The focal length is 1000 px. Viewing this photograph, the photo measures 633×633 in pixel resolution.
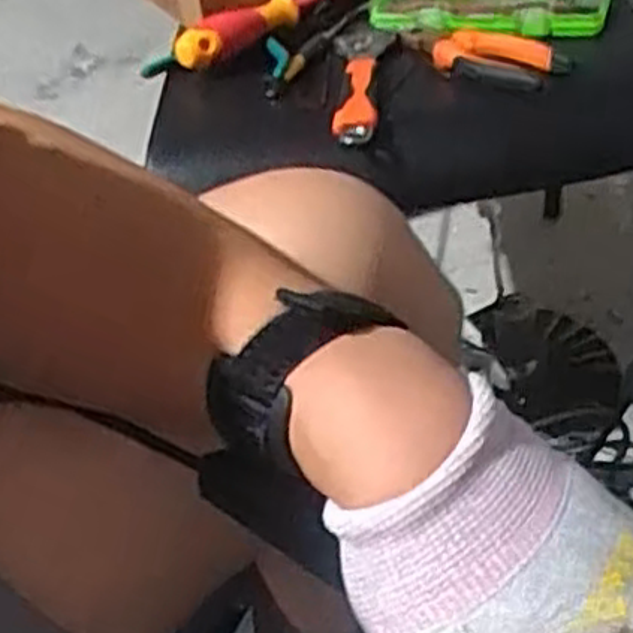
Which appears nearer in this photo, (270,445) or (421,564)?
(421,564)

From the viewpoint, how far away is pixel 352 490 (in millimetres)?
284

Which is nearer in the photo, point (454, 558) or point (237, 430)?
point (454, 558)

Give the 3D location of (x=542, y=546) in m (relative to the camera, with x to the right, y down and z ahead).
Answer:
(0.063, 0.064, 0.271)

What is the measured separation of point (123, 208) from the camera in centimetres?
38.9

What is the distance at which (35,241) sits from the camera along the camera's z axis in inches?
16.22

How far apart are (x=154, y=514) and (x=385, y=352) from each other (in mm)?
174

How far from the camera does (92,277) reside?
1.339 feet

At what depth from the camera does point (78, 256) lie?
0.407 metres

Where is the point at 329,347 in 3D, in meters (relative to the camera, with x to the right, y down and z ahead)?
(0.004, 0.009, 0.302)

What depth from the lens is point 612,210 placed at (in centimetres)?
142.7

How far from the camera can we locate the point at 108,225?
395 millimetres

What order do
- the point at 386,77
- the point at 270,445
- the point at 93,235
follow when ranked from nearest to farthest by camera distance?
the point at 270,445
the point at 93,235
the point at 386,77

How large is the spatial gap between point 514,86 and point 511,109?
18 mm

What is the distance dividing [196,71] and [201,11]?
0.061m

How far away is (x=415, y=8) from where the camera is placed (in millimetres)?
801

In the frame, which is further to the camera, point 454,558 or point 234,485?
point 234,485

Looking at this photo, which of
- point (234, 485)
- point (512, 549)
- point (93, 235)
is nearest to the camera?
point (512, 549)

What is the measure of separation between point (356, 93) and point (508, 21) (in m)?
0.148

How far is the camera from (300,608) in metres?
0.574

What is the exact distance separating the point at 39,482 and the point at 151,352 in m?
0.075

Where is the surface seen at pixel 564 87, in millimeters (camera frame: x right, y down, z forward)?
(175, -162, 687)

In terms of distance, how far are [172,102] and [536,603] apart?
600 mm
